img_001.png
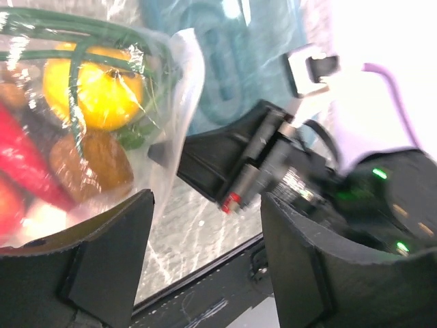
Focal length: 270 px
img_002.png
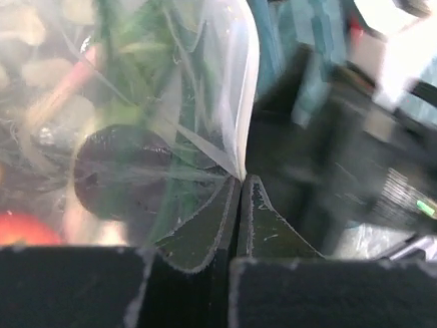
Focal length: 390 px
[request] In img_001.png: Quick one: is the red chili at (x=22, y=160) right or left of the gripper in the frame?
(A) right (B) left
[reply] B
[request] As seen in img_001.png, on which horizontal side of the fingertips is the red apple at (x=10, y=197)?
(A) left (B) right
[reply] A
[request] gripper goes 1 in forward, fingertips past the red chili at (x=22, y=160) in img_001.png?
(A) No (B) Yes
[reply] A
